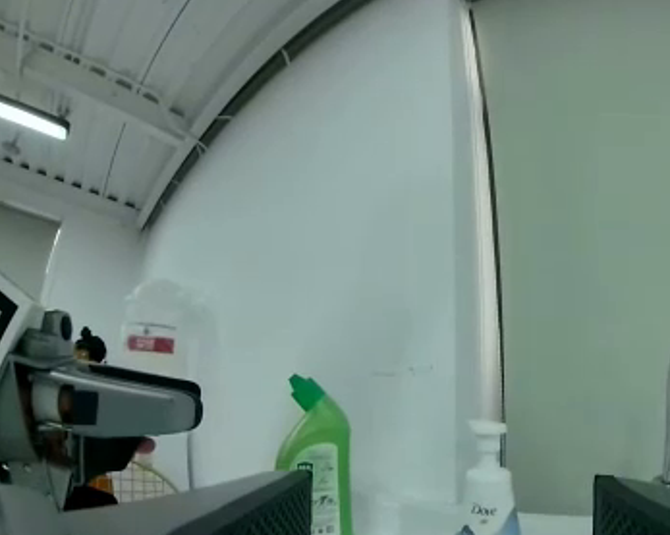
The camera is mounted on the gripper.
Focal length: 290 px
How much distance separates the camera from the surface at (x=445, y=138) (cm)? Answer: 52 cm
depth of the surface at (x=242, y=165)
In cm, please. Answer: 137 cm
Range to the surface at (x=288, y=296) (cm)? Answer: 70 cm
Report the point-to-point distance between the surface at (x=389, y=371) and the surface at (x=595, y=458). In cm, please. Answer: 36 cm
What is the distance between the surface at (x=445, y=138) and the surface at (x=288, y=296), measured point to point (cm)? Answer: 47 cm
How far back from the lens is the surface at (x=595, y=458) (cm)? Answer: 25 cm
How far off is the surface at (x=389, y=371) from whoever took this picture (cm)? Answer: 43 cm
